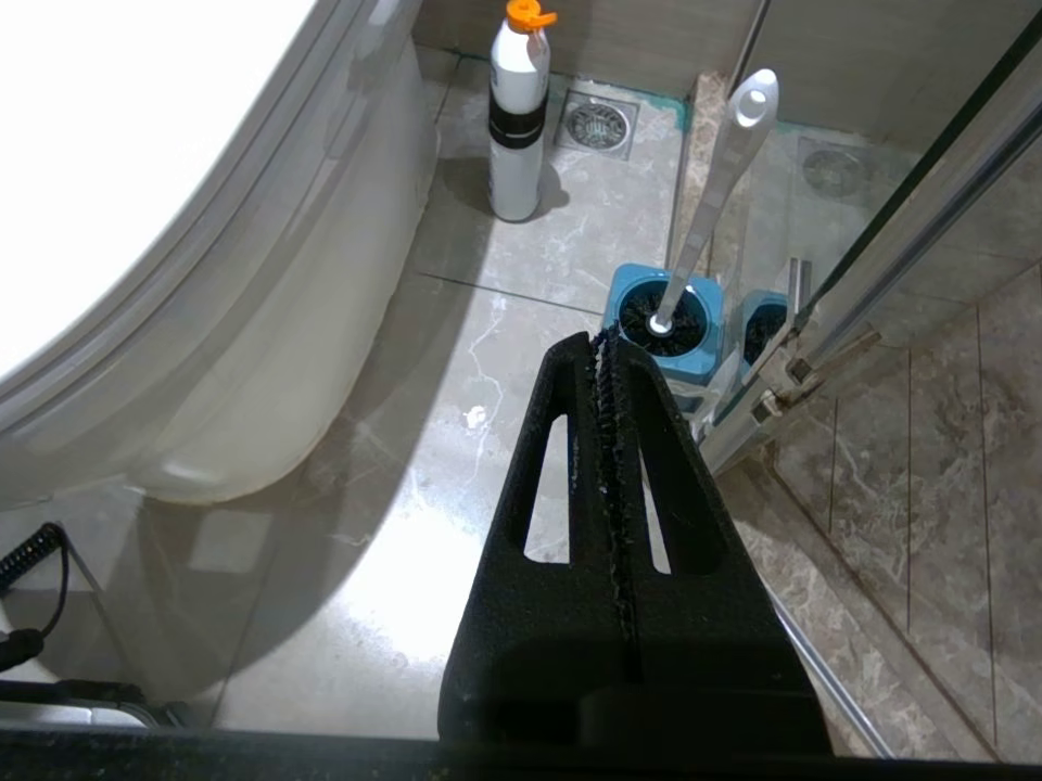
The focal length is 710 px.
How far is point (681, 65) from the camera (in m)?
0.90
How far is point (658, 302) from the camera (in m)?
0.64
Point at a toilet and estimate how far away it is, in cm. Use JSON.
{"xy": [129, 182], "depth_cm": 32.3}
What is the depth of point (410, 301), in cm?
79.3
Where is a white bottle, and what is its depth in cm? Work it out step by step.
Position in the image: (520, 55)
Opposite edges: (490, 107), (545, 112)
Size in pixels = sqrt((545 - 490)^2 + (112 - 107)^2) = 55 px
True size: about 5.5 cm
Depth = focal length * true size / size in pixels = 710 * 5.5 / 55 = 71.0 cm
